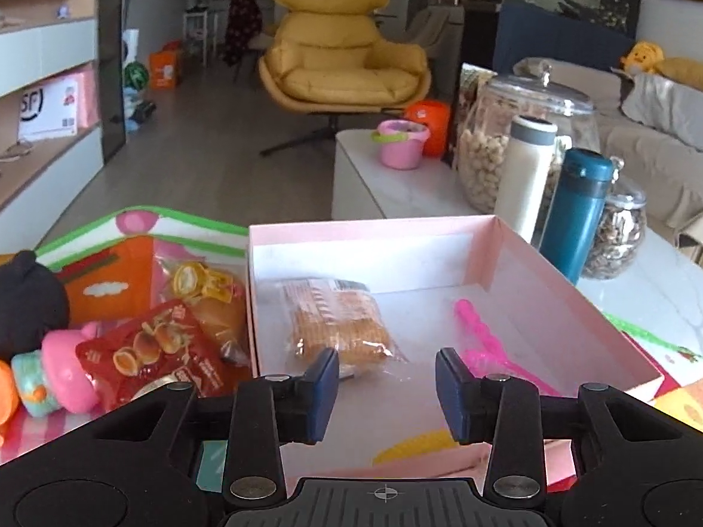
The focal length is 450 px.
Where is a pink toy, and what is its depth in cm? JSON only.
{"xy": [401, 140], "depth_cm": 95.6}
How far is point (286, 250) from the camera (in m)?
0.305
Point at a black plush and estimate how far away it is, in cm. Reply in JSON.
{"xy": [9, 304], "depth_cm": 20.3}
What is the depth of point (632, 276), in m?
0.685
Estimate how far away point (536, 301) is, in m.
0.309
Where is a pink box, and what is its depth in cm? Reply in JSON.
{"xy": [417, 266], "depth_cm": 35.3}
